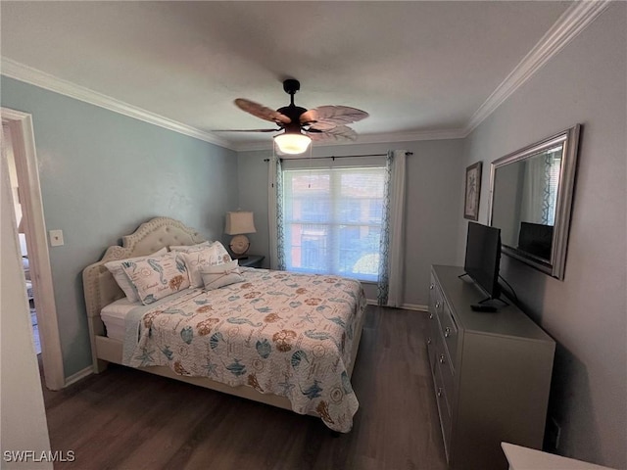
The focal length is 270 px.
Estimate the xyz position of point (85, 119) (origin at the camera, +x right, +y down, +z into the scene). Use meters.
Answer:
(-1.92, -0.97, 2.28)

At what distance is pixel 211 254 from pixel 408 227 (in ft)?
8.43

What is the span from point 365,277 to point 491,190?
213cm

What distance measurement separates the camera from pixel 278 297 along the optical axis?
249cm

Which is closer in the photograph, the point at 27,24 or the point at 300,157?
the point at 27,24

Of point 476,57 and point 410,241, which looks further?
point 410,241

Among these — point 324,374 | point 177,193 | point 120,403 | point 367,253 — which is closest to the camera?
point 324,374

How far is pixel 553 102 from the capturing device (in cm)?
153

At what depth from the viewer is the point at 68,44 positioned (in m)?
1.58

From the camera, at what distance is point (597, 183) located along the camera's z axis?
1183 mm

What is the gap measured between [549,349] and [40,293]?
3.33 meters

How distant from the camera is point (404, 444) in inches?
67.4

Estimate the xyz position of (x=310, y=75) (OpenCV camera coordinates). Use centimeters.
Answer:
(-2, -115, 195)

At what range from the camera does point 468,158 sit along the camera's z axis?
3209 millimetres

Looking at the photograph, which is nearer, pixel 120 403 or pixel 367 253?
pixel 120 403

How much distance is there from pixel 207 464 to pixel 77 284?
5.88 feet

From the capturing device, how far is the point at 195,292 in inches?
103

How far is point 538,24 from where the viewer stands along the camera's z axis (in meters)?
1.38

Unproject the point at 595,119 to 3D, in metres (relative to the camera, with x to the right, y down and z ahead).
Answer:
(1.25, -0.51, 1.20)

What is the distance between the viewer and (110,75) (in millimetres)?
1974

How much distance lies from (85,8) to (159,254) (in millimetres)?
1985

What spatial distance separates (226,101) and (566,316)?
2834 mm

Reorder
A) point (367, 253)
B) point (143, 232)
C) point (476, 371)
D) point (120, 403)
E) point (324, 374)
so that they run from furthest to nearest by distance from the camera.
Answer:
point (367, 253) → point (143, 232) → point (120, 403) → point (324, 374) → point (476, 371)
